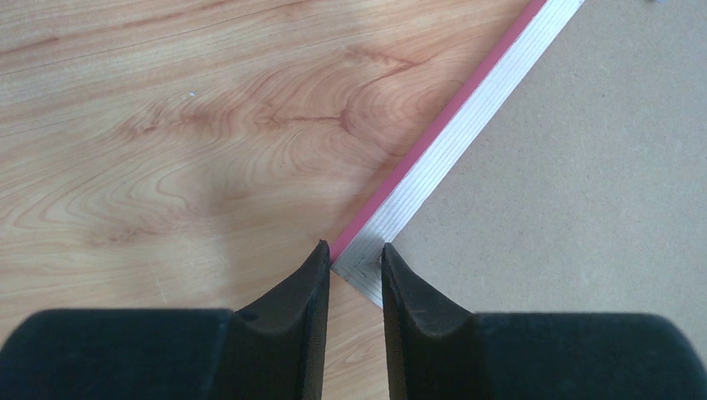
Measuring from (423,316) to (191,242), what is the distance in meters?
0.110

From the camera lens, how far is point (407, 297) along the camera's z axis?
0.292ft

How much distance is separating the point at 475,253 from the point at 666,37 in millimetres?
155

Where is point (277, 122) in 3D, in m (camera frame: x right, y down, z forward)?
(-0.035, -0.034, 0.152)

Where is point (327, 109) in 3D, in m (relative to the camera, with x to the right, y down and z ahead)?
(-0.014, -0.041, 0.157)

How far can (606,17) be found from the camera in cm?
17.9

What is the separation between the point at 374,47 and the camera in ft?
0.522

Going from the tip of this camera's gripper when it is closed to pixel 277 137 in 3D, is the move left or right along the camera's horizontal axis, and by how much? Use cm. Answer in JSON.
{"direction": "left", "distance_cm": 3.4}

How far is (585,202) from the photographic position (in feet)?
0.605

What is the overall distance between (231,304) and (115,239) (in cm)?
5.2

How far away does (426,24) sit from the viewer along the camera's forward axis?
164 millimetres

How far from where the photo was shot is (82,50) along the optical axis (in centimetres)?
13.2

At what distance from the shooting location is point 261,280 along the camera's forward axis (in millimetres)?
157

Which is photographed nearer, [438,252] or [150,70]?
[150,70]

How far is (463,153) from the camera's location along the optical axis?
0.549ft

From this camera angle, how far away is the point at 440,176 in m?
0.161

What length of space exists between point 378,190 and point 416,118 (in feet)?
0.125

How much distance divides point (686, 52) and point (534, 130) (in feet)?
0.341

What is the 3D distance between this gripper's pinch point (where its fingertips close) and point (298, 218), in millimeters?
30

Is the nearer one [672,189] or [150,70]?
[150,70]

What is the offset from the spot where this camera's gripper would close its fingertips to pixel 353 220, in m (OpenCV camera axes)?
(-0.002, -0.011, 0.014)

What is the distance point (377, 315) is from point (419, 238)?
0.043 m

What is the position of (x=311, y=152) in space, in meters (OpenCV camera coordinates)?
(-0.021, -0.022, 0.157)

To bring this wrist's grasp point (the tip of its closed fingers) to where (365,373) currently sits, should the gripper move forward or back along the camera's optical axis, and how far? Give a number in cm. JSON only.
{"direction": "forward", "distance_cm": 2.5}

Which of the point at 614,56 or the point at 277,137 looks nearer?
the point at 277,137
